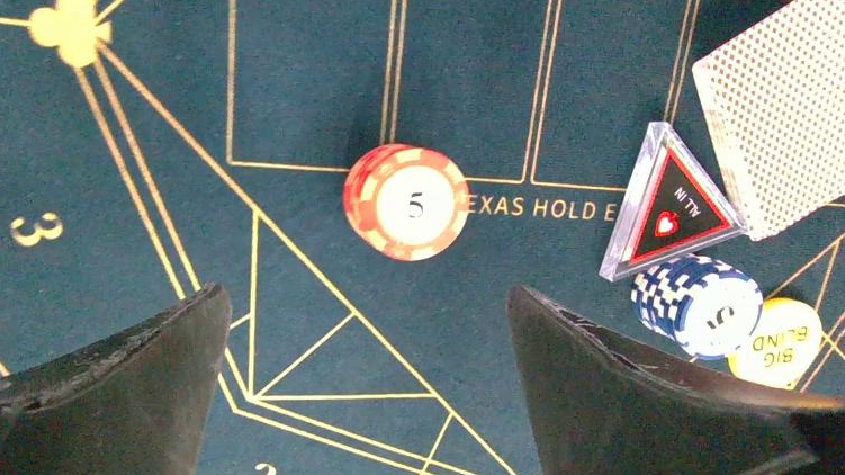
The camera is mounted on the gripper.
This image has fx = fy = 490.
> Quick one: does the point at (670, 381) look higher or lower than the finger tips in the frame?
lower
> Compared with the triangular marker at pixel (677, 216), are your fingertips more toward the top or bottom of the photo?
bottom
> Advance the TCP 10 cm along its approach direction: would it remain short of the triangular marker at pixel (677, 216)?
no
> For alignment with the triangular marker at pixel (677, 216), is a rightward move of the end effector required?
yes
